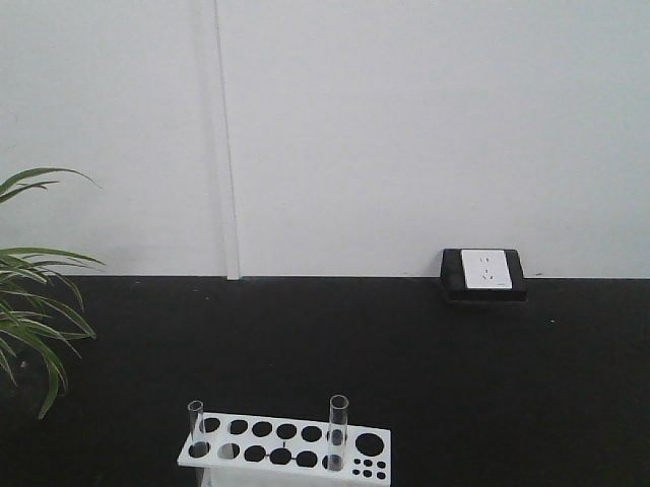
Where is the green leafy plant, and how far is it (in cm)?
(33, 311), 68.1 cm
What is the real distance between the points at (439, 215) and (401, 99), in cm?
23.9
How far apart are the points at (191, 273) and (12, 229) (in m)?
0.372
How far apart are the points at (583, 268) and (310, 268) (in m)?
0.567
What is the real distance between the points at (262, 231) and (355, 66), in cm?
36.6
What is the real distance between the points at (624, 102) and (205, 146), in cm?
76.5
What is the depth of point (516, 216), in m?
1.000
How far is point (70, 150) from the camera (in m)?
0.956
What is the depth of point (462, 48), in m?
0.869
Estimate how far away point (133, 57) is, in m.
0.882
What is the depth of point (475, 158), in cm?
94.3
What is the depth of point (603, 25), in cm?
83.5
